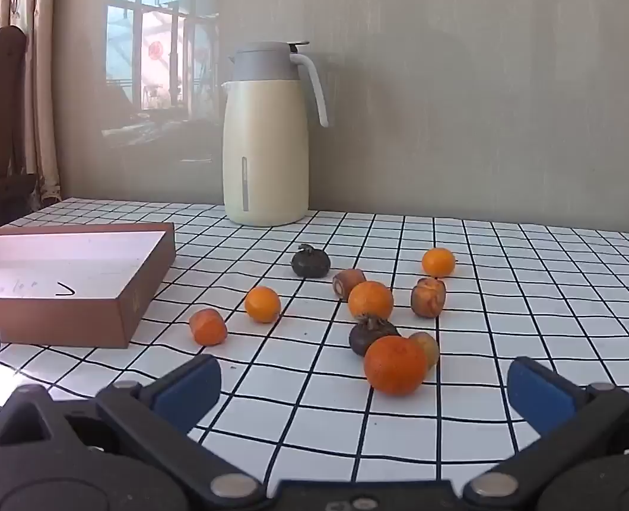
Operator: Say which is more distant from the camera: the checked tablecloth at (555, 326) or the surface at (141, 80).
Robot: the surface at (141, 80)
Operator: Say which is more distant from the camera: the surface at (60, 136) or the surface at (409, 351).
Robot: the surface at (60, 136)
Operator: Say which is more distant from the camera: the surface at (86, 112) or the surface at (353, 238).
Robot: the surface at (86, 112)
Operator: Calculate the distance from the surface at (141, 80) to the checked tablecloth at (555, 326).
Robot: approx. 808 mm
